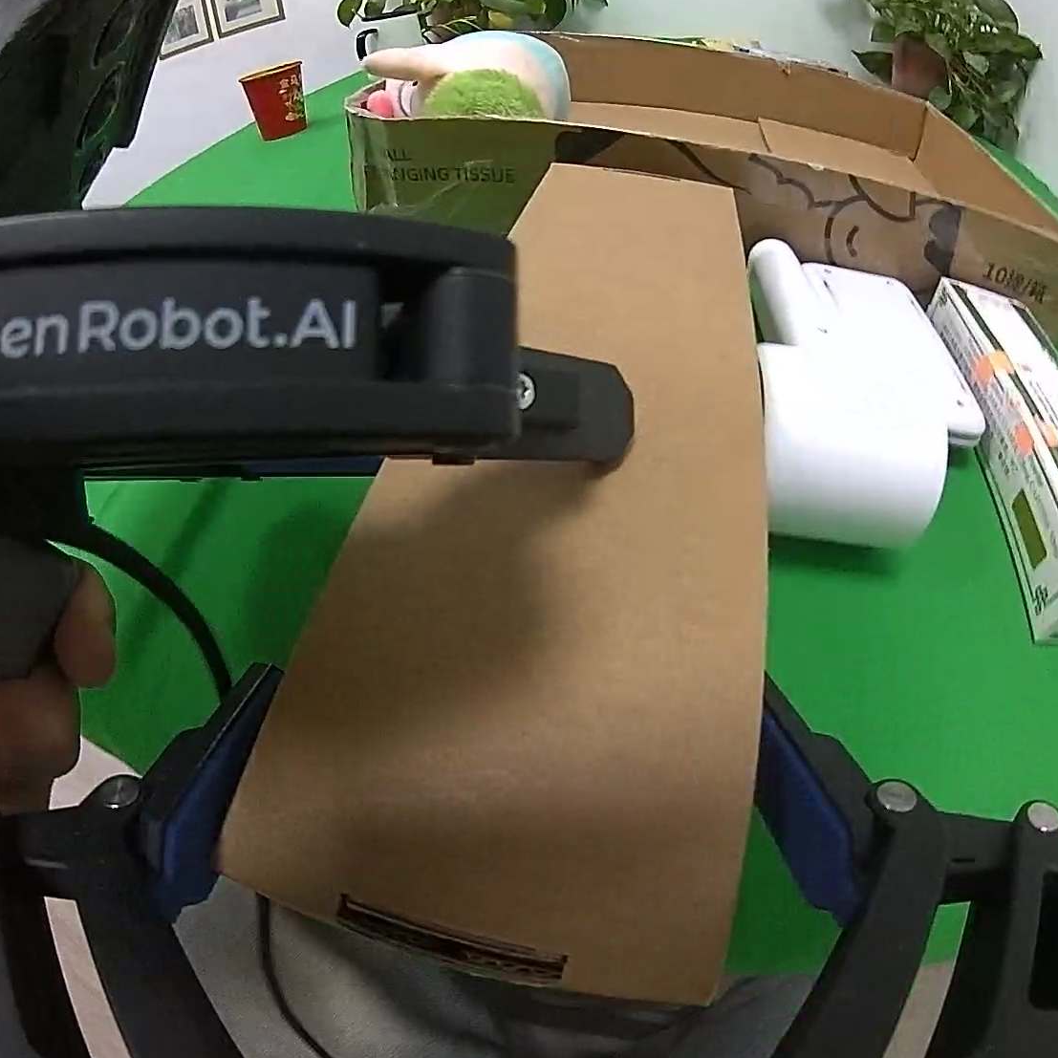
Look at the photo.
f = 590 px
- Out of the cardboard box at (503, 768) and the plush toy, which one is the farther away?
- The plush toy
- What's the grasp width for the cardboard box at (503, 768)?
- 7.9 cm
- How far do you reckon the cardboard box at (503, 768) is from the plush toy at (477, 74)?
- 29.6 cm
